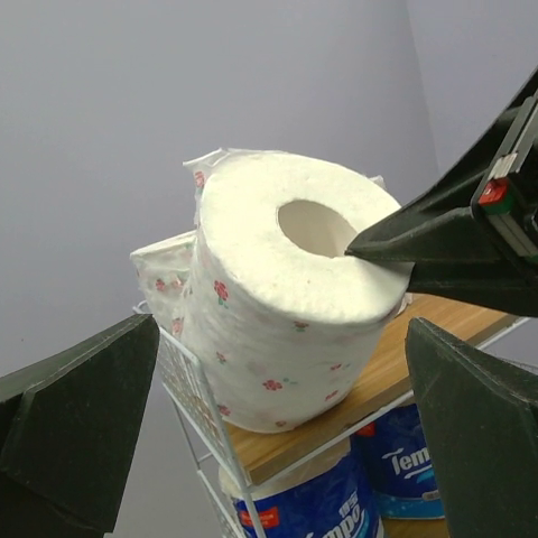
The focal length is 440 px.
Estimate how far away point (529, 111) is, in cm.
13.7
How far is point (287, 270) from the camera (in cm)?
17.7
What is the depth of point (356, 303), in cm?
17.6
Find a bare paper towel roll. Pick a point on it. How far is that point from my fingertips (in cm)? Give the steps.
Where the fingertips would meet: at (275, 329), depth ≈ 14.9 cm
Bare paper towel roll: at (287, 314), depth ≈ 16.6 cm
Forward = object depth - fingertip depth = 16.6 - 14.9 = 1.7 cm
Right of the fingertips ≈ 0.4 cm
Down from the fingertips ≈ -0.4 cm
Distance = √(forward² + right² + down²) = √(1.7² + 0.4² + (-0.4)²) = 1.8 cm
